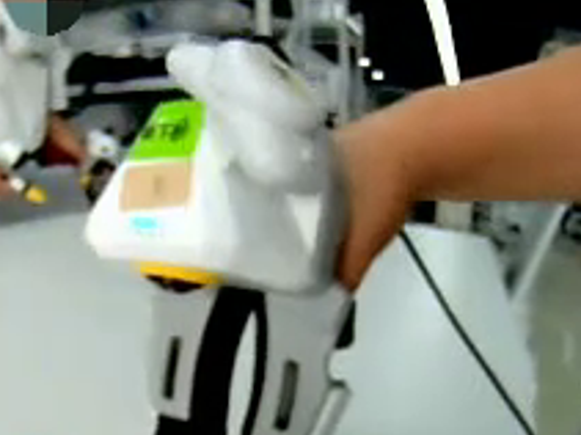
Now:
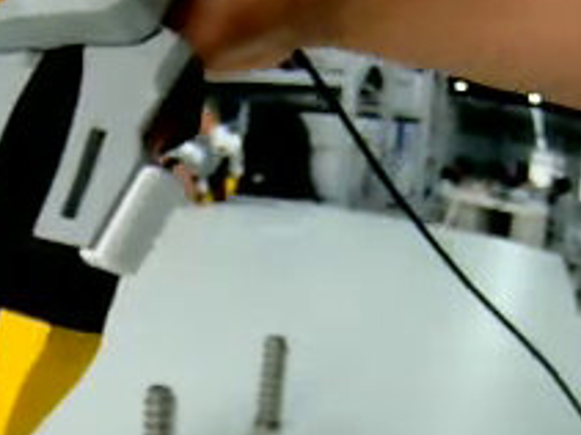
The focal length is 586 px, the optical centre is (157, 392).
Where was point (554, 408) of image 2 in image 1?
[490, 408]
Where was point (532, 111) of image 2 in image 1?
hidden
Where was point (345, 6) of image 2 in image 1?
moved
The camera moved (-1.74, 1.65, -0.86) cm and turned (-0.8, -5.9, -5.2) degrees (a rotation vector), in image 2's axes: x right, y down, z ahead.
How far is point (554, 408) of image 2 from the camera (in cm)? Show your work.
In image 1: (490, 408)
Lens distortion: too large to triangulate
Depth by eye ≈ 38.7 cm
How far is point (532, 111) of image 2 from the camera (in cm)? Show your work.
In image 1: hidden, so can't triangulate
Depth by eye ≈ 389.7 cm
